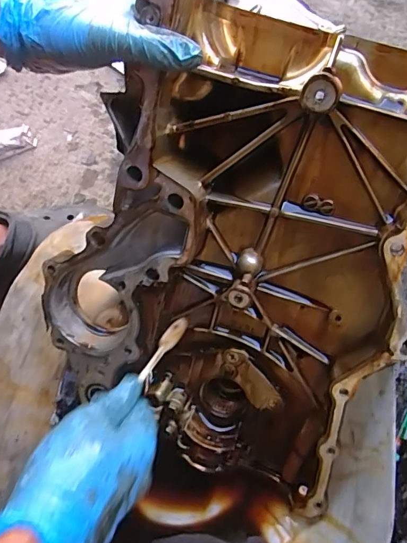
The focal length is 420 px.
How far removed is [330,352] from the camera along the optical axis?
35.4cm

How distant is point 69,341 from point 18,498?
13.9 centimetres

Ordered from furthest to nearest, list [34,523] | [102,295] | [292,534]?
[102,295], [292,534], [34,523]

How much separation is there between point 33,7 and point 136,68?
0.247ft

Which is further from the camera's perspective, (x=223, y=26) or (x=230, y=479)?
(x=230, y=479)

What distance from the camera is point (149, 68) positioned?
0.908 ft

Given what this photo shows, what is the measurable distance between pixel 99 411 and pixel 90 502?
2.29 inches

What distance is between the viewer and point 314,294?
343 mm

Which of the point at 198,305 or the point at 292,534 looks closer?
the point at 198,305

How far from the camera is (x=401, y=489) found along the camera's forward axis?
17.36 inches

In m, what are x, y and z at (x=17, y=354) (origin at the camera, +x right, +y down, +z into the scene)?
(-0.153, 0.065, 0.392)

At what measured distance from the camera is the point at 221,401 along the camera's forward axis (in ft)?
1.40

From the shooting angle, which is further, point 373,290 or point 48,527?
point 373,290

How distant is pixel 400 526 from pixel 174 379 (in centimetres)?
26.5

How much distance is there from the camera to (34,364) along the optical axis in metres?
0.43

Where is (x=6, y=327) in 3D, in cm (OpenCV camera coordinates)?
(-15.2, 4.0, 36.5)

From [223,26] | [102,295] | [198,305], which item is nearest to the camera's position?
[223,26]

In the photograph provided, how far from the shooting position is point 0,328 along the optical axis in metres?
0.36

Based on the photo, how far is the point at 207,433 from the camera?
1.331 feet

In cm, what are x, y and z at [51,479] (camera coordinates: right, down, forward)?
(-8.8, 12.1, 28.9)

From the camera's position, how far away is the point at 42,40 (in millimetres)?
274

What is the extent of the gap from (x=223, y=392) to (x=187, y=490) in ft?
0.32

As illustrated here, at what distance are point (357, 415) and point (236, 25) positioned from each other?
1.122 ft
